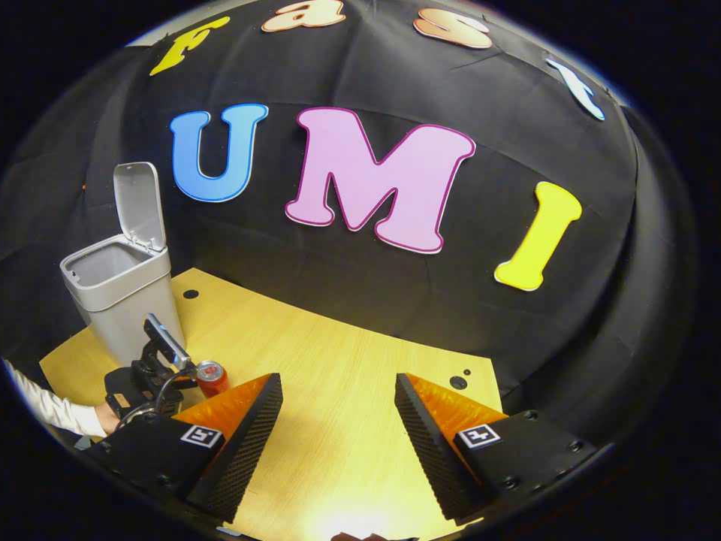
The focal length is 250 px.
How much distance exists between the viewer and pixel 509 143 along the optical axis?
0.366m

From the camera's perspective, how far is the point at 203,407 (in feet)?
0.268

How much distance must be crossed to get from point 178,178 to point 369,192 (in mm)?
566

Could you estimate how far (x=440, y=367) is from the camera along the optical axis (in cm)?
58.9

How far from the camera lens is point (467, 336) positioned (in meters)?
0.617

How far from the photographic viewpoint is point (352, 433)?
0.364 metres

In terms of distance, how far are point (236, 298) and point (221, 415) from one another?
2.213 ft

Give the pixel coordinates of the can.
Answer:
(211, 376)

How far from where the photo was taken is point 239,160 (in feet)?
1.571

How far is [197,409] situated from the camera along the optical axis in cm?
7.9

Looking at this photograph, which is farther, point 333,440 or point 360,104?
point 360,104

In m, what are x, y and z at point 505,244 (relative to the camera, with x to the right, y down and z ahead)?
(0.332, -0.068, 0.473)

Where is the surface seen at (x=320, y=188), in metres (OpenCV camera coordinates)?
(-0.083, -0.204, 0.492)

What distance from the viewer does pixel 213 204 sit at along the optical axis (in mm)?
559

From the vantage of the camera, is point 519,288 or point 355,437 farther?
point 519,288

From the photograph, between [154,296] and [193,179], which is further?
[193,179]

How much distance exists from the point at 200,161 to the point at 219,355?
58.2cm

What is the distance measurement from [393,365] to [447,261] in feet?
1.041
